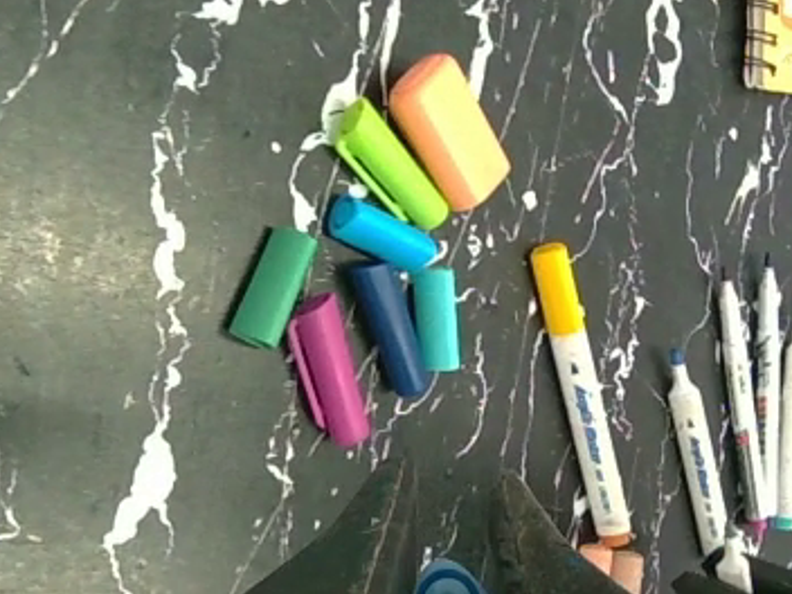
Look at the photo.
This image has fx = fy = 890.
| longest side of the green-capped pen seen at (367, 140) | 4.1 cm |
| the green-capped pen seen at (367, 140) camera range | 23.4 cm |
| the green-capped pen seen at (367, 140) width estimate | 1.5 cm |
